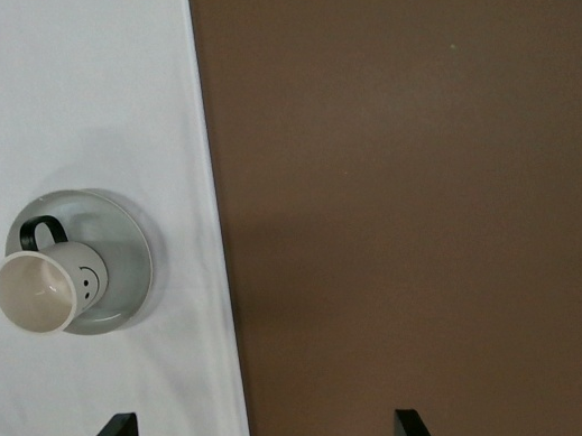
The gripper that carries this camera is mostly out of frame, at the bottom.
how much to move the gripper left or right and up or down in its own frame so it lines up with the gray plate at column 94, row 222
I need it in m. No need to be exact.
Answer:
0.23m left; 0.06m up
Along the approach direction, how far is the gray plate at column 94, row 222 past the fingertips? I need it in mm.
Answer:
378mm
